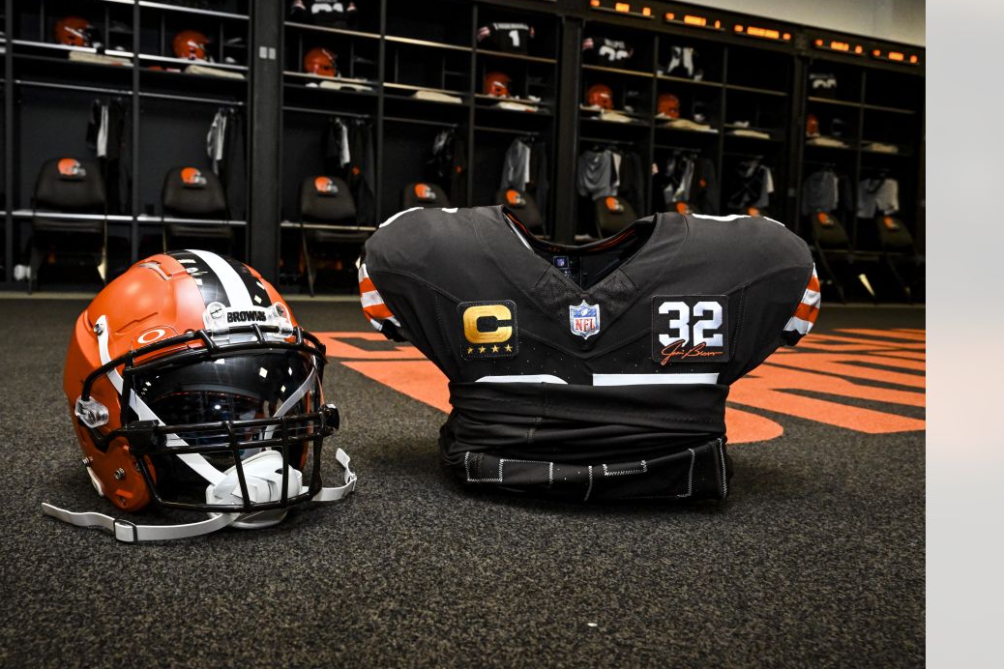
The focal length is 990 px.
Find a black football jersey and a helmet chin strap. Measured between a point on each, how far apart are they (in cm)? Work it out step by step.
Black football jersey: at (589, 341), depth ≈ 111.9 cm
Helmet chin strap: at (222, 493), depth ≈ 100.1 cm
Offset across the image ≈ 42.0 cm
Depth offset = 111.9 - 100.1 = 11.8 cm
Total distance = √(offset across the image² + depth offset²) = √(42.0² + 11.8²) = 43.6 cm
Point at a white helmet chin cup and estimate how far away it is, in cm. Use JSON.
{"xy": [257, 488], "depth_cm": 100.0}
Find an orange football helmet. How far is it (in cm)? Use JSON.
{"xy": [196, 399], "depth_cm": 101.5}
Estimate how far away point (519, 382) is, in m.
1.13
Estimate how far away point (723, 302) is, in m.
1.11
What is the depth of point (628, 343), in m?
1.12
